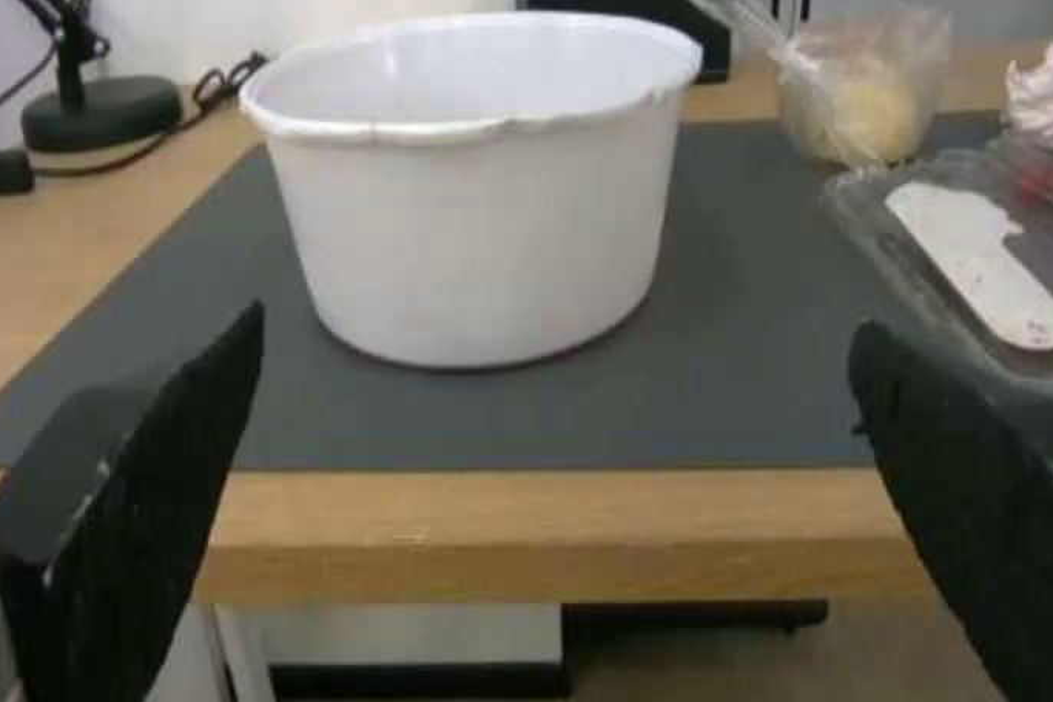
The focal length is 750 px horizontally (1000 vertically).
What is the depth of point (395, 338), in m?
0.346
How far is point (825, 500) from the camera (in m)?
0.272
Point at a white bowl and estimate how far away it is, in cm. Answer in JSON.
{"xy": [478, 181], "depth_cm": 30.1}
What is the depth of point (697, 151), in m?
0.577
